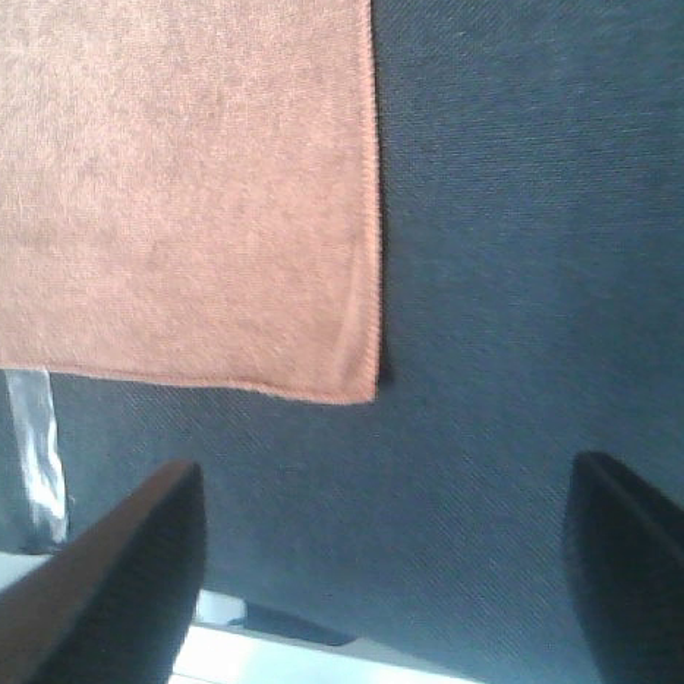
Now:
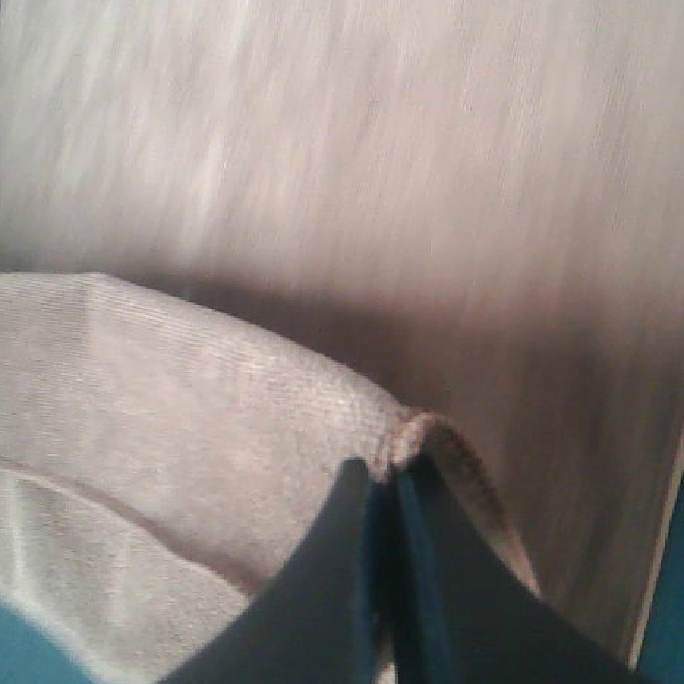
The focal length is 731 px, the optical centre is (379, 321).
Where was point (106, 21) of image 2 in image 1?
out of view
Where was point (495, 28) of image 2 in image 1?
out of view
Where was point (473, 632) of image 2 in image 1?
on the gripper
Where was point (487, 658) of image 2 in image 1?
on the gripper
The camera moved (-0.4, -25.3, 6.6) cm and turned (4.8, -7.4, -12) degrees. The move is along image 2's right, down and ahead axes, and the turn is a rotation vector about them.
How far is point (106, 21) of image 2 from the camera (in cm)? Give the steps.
In image 1: out of view, so can't triangulate
Estimated depth ~ 28.3 cm
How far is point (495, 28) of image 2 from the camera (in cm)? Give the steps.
In image 1: out of view, so can't triangulate
Estimated depth ~ 21.5 cm
